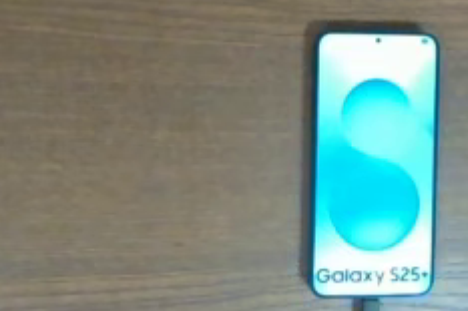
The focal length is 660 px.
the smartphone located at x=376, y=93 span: 15.9 cm
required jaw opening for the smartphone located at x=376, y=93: 7.6 cm
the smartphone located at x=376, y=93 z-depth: 38.8 cm
